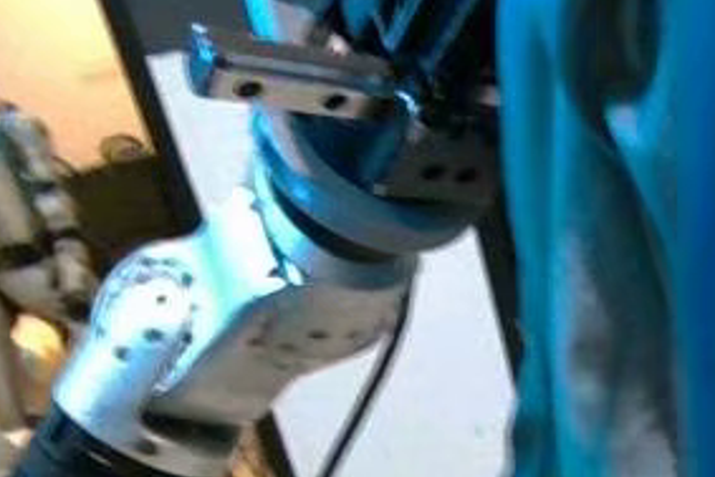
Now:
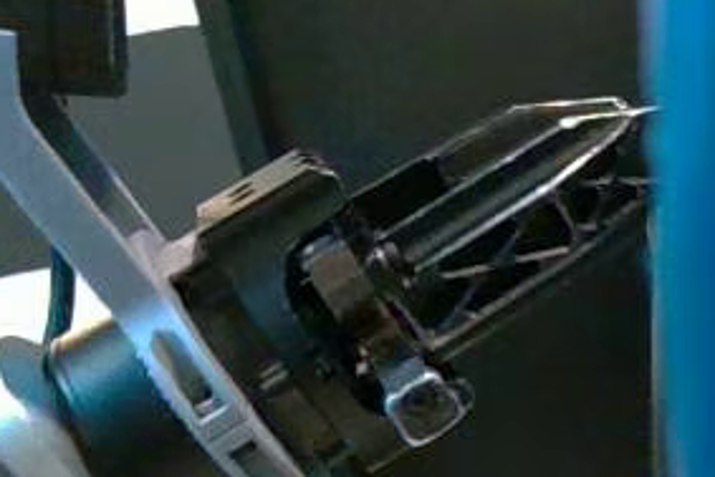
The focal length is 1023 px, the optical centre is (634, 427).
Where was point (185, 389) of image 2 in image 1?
moved
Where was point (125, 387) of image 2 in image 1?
moved
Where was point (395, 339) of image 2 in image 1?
moved
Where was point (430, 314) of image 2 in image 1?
moved
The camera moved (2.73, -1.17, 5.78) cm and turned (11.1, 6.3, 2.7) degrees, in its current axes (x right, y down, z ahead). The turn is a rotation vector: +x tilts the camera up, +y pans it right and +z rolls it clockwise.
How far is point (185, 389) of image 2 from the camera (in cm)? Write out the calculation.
Match in image 1: it moved, so can't triangulate
Depth ≈ 19.3 cm
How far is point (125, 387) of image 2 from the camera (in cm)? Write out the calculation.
Match in image 1: it moved, so can't triangulate
Depth ≈ 20.2 cm
